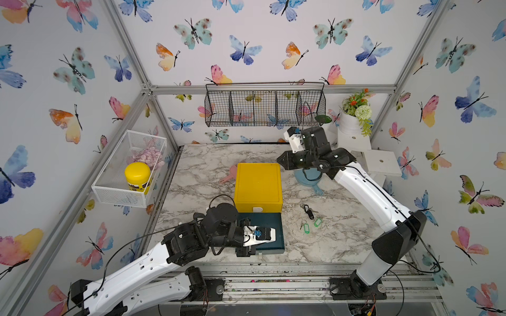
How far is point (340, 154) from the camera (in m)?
0.549
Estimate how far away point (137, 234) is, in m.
0.902
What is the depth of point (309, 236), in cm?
88.9
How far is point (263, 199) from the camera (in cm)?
75.4
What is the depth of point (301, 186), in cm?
104.6
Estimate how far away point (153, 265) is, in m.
0.430
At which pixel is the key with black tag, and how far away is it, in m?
(310, 212), 0.959 m
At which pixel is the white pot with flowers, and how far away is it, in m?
(355, 118), 0.867 m
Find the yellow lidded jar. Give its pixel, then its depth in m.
(138, 175), 0.642 m
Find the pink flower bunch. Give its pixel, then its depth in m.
(151, 156), 0.704 m
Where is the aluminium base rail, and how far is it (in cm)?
(245, 283), 78.3 cm
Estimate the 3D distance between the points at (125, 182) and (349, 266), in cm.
89.9
